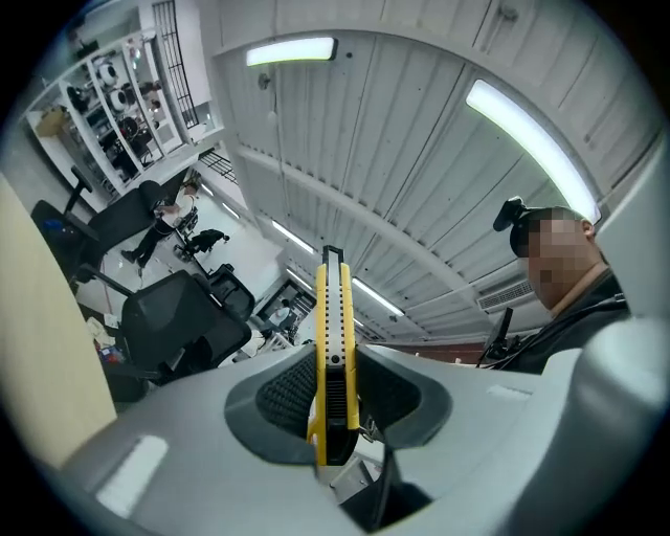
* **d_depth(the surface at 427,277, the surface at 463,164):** 1.30 metres
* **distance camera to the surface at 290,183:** 2.69 metres
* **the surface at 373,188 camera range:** 1.82 metres
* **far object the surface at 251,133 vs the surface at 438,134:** the surface at 251,133
